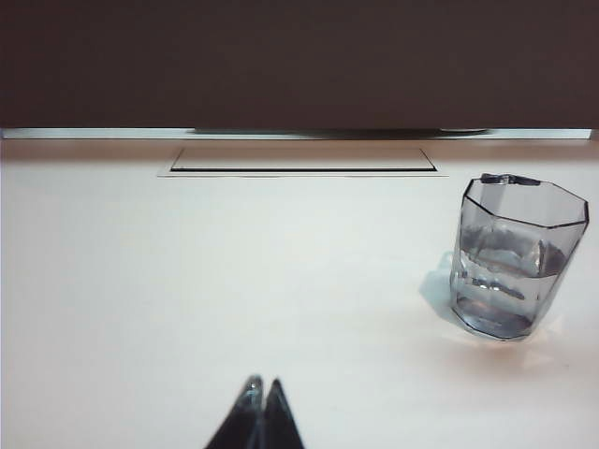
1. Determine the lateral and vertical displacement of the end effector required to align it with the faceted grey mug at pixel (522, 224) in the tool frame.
right by 5.6 inches and down by 1.9 inches
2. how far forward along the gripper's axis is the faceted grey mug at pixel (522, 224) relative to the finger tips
around 6.7 inches
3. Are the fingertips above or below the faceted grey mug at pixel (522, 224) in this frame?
below
